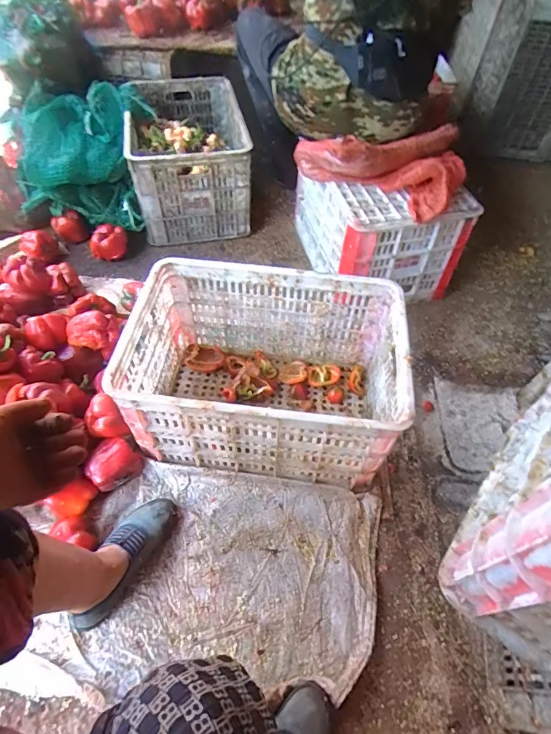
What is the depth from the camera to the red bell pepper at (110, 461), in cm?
85.5
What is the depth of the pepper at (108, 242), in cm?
127.8
